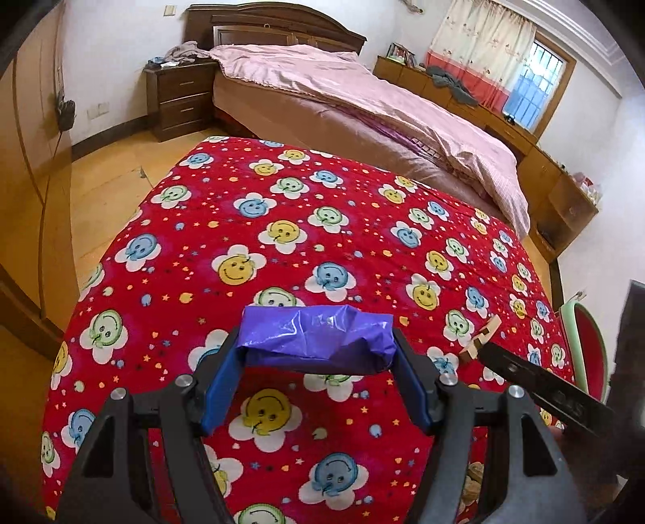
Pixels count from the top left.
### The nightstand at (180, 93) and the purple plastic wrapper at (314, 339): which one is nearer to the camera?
purple plastic wrapper

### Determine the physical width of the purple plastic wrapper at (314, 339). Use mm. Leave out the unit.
31

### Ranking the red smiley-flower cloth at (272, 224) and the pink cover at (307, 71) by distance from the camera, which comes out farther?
pink cover

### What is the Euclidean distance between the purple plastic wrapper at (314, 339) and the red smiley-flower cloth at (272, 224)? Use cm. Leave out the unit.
13.8

